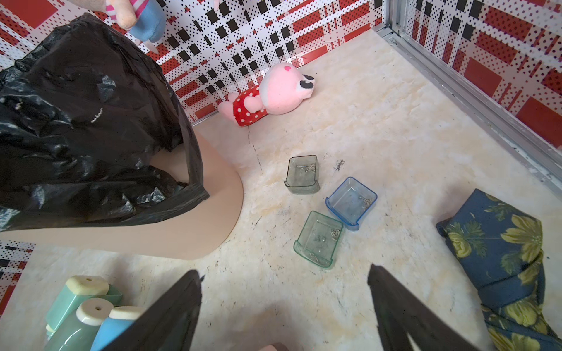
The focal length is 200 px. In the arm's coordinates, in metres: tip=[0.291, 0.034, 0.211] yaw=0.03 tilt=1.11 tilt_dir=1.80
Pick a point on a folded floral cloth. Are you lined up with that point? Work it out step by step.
Folded floral cloth: pixel (502, 242)
Spot straight below the gripper: (343, 306)
Error right in the picture: about 0.163 m
Error up in the picture: about 0.045 m
Picture right, in the arm's axes = (cos(yaw), sin(yaw)) = (cos(0.03), sin(0.03)) = (1.000, 0.030)
Picture up, in the arm's axes = (-sin(yaw), cos(yaw)) = (-0.030, 1.000)
Move = error right * picture right + error up * picture up = 0.163 * (1.000, 0.030) + 0.045 * (-0.030, 1.000) = (0.162, 0.050) m
Target = tip + move = (0.291, 0.034) + (0.162, 0.050) = (0.453, 0.084) m
Length of the move = sqrt(0.162^2 + 0.050^2) = 0.170 m
Lined up (within 0.02 m)? 0.170 >= 0.02, so no
